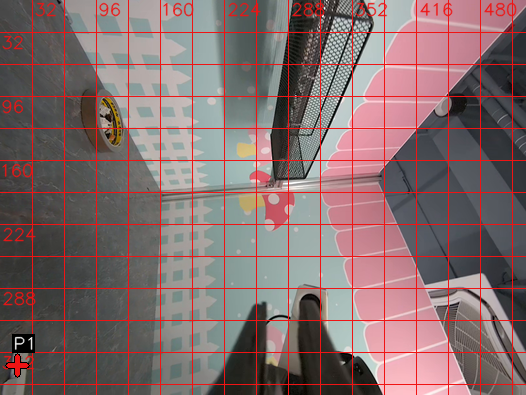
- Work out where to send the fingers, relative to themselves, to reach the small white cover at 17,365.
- 25.1 centimetres left, 14.7 centimetres down and 5.6 centimetres forward to reach the small white cover at 17,365.
